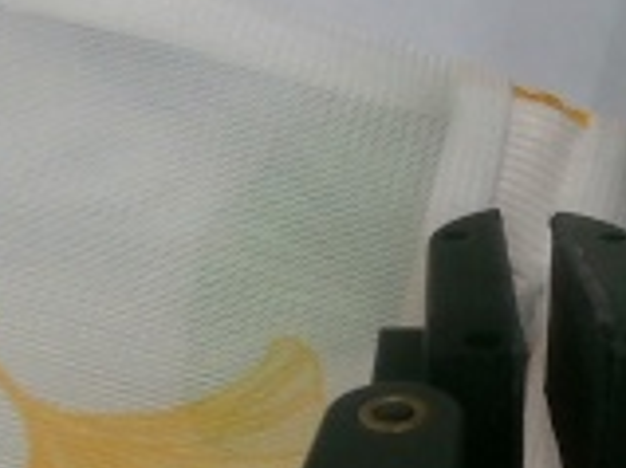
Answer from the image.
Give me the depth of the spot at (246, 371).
Around 11.0 centimetres
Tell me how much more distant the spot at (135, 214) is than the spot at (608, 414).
Around 5.9 centimetres
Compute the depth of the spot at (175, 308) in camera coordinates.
Around 11.4 centimetres
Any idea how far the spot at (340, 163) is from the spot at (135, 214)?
Around 2.8 centimetres
